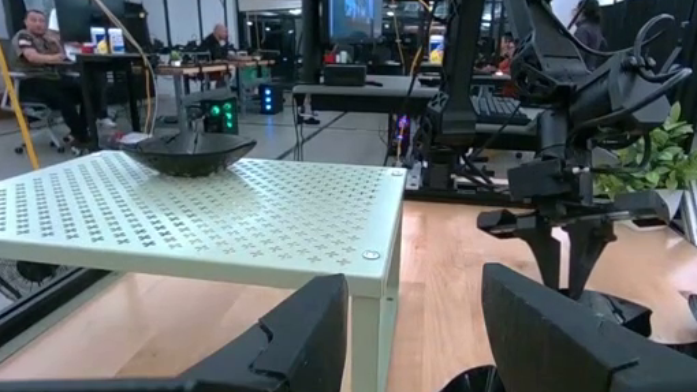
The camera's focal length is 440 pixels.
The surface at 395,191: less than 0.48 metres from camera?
Yes

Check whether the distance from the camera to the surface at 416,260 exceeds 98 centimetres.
No

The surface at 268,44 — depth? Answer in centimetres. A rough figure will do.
462 centimetres

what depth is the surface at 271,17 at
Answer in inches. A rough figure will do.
179 inches

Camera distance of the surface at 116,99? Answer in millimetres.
3619 millimetres

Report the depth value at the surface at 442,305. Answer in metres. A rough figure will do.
0.44 metres

